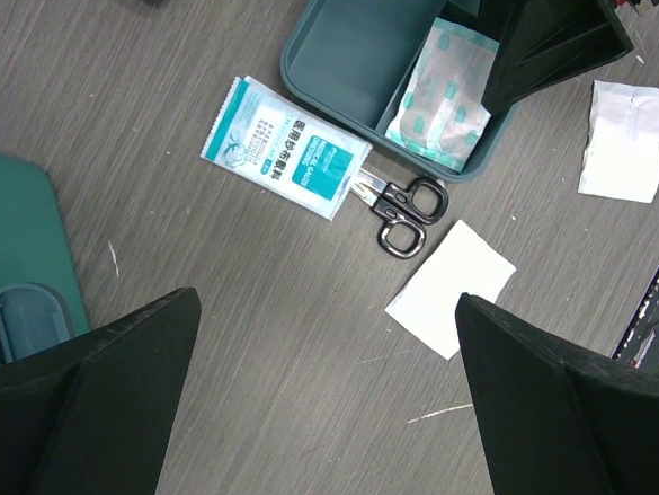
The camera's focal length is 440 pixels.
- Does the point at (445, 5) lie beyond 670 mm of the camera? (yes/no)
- no
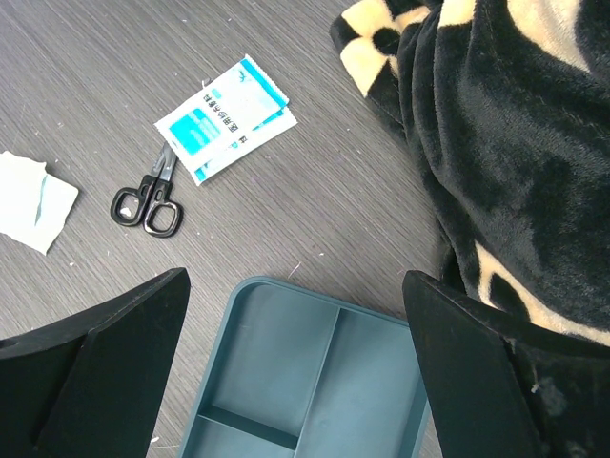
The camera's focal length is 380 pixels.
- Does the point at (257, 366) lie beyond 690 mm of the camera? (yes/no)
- no
